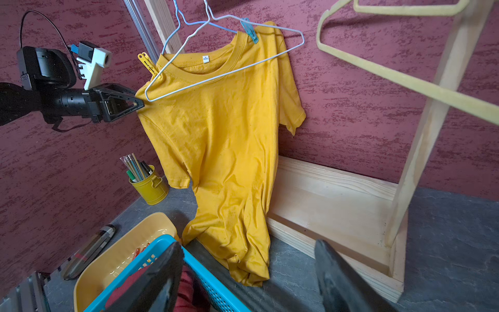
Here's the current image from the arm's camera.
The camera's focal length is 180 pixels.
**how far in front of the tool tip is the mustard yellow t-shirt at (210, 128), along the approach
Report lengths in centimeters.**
40.7 cm in the pointing direction.

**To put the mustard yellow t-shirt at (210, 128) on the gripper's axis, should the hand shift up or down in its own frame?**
Move the gripper down.

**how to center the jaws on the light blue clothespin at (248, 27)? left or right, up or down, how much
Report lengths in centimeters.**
It needs 0.1 cm right and 14.9 cm up.

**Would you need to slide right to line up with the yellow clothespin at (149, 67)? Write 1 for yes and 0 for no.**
0

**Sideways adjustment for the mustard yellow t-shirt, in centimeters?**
It's 10.5 cm left.

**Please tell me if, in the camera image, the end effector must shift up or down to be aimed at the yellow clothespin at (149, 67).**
Shift up.

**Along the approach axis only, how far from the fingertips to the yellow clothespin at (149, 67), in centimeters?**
Looks like 36.1 cm.

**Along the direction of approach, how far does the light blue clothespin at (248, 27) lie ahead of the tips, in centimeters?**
42.4 cm along the approach axis.

